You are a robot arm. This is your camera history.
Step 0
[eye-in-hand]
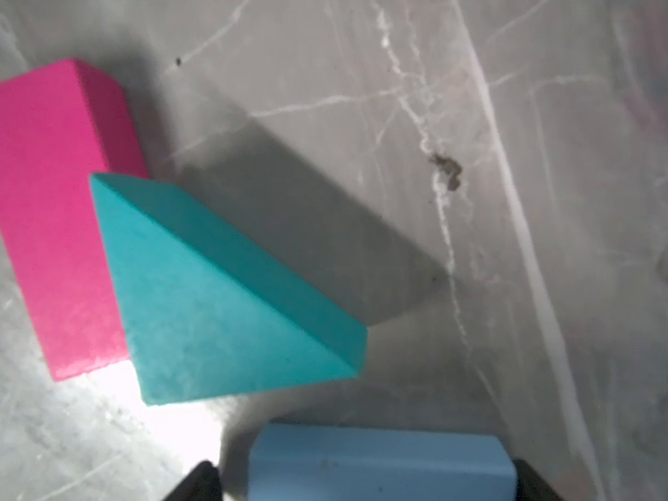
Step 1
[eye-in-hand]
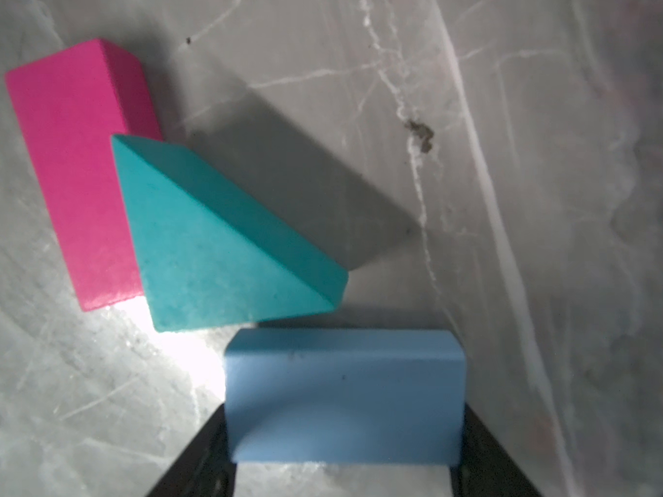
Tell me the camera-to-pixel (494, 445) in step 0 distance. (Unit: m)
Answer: 0.09 metres
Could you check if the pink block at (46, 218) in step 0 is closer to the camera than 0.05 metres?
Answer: no
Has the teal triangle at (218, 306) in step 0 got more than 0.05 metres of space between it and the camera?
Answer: yes
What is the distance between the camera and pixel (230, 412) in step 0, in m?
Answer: 0.09 metres
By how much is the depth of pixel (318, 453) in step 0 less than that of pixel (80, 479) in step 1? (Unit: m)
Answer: 0.03 metres
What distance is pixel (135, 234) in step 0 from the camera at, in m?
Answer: 0.07 metres
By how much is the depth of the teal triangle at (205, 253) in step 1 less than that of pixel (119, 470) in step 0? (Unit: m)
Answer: 0.03 metres
